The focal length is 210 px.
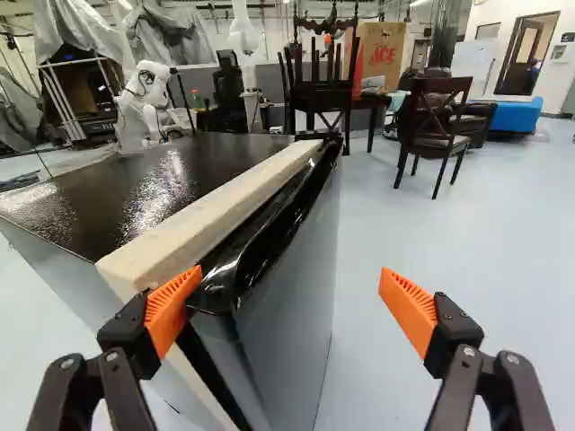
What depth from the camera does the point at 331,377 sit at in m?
0.779

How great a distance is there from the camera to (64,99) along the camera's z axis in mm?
3741

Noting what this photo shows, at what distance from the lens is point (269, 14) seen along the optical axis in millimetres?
6062

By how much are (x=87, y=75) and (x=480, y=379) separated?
19.858 ft

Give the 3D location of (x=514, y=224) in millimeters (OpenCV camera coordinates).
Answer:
(1530, -3, 1480)

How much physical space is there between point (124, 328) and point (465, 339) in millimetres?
177

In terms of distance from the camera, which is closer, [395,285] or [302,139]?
[395,285]

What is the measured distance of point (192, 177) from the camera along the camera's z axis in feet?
1.022

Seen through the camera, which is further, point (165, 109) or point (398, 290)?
point (165, 109)

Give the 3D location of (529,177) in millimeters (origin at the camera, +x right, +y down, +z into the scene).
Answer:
(2353, -487, 2108)

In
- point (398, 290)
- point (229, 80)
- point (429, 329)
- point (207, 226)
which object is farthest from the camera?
point (229, 80)

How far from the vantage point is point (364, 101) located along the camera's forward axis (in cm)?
207.7

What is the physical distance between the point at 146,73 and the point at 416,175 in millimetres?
2753

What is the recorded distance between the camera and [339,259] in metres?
1.288

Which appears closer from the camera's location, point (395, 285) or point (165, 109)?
point (395, 285)

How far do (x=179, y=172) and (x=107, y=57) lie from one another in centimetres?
526.8

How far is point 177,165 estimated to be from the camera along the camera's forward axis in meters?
0.363

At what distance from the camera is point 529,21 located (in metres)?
4.476

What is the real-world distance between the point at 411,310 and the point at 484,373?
1.66 inches

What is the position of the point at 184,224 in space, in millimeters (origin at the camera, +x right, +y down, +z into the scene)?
(-107, 0, 202)

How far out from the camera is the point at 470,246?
1.324 m

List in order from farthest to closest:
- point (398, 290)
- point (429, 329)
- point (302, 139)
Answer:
point (302, 139) → point (398, 290) → point (429, 329)

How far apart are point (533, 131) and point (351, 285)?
3.751m
